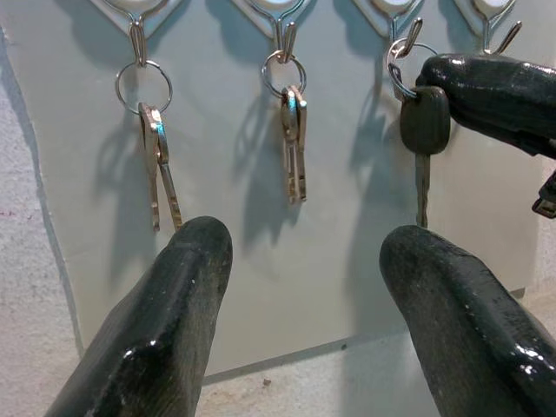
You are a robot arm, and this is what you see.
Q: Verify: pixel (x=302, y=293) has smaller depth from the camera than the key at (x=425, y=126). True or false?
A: False.
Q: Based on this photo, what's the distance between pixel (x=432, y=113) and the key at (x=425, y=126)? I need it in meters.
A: Approx. 0.007 meters.
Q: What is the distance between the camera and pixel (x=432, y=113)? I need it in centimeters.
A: Approx. 15.6 centimeters.
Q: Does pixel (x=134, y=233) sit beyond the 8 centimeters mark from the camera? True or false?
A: True.
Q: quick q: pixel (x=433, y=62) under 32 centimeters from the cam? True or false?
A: True.
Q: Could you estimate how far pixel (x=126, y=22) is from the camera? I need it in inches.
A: Approx. 5.6 inches.
